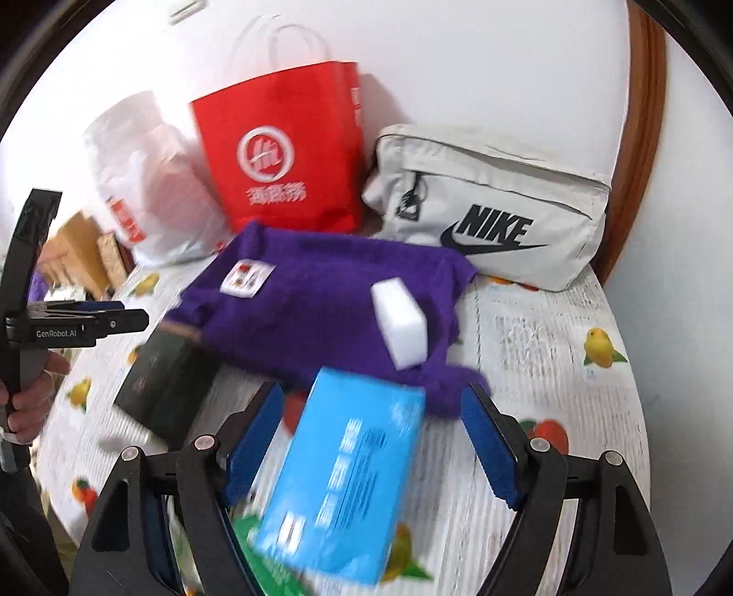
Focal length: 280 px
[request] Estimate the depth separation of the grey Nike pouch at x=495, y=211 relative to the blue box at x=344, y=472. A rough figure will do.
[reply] 14 cm.
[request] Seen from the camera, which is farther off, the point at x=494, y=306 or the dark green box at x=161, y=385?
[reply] The point at x=494, y=306.
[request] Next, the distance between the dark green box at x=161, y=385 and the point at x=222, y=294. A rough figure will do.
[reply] 16 cm.
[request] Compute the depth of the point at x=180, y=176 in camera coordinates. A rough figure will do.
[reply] 35 cm.
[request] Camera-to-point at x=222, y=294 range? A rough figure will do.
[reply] 34 cm.
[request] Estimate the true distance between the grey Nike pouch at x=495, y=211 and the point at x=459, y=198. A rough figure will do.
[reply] 5 cm.
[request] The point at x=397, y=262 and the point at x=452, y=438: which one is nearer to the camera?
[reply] The point at x=452, y=438.
